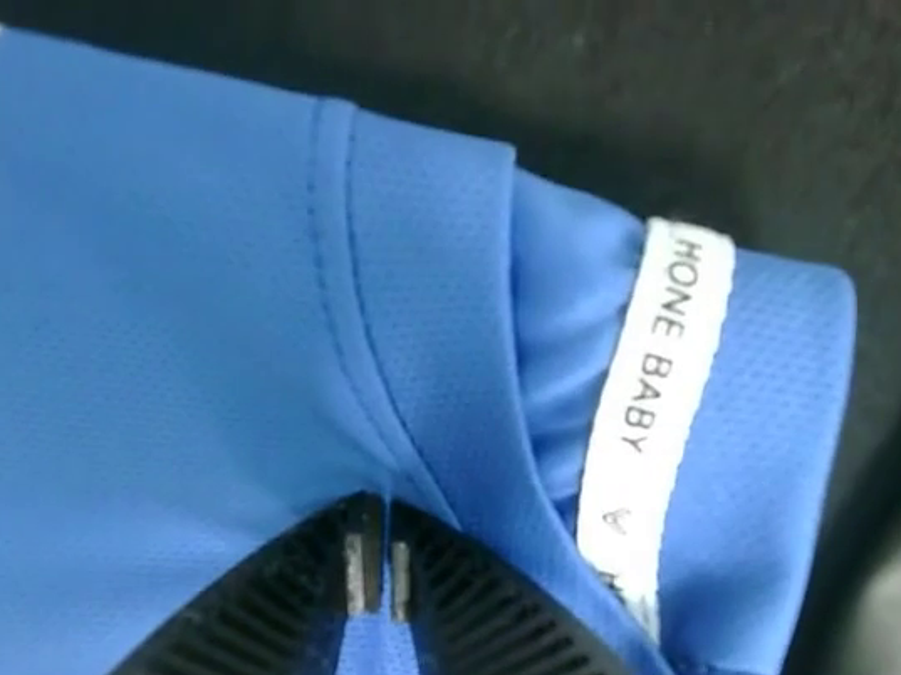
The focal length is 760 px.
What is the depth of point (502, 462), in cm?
11.6
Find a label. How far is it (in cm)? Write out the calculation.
Pixel: (641, 429)
Edge pixels: (614, 587), (688, 225)
Span in pixels = sqrt((688 - 614)^2 + (587 - 225)^2) = 369 px
Actual span: about 5.6 cm
Depth = focal length * actual span / span in pixels = 760 * 5.6 / 369 = 11.5 cm
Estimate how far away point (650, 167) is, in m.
0.115
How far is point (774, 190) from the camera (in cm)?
11.6
